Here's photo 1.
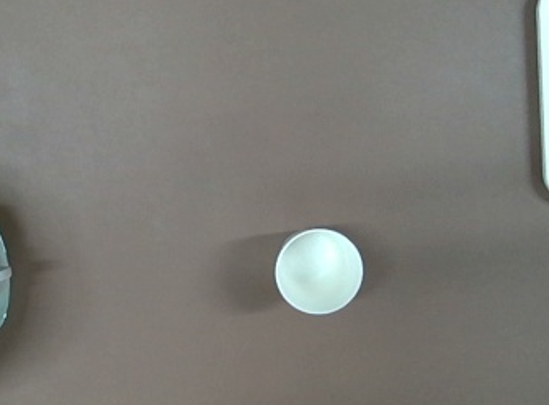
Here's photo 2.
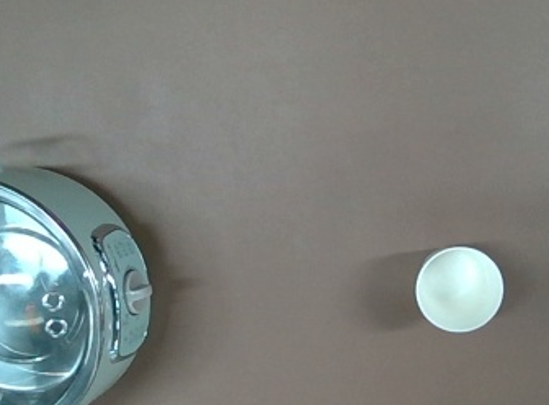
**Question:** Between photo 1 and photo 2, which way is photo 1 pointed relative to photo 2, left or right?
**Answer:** right

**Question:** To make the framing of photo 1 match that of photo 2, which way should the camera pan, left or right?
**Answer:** left

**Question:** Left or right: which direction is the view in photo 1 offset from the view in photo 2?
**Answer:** right

